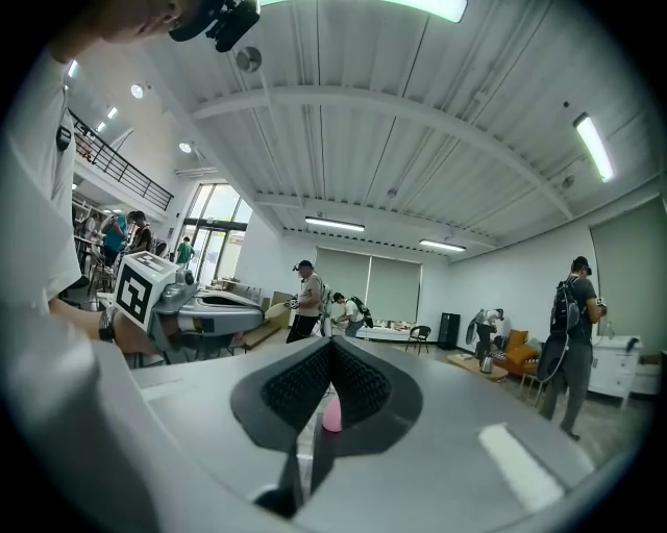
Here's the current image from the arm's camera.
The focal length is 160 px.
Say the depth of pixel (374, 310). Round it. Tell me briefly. About 15ft from the camera.
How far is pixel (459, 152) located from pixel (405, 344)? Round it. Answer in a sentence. The distance is about 15ft.
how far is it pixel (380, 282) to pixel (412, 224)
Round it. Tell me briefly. Somewhere around 8ft.
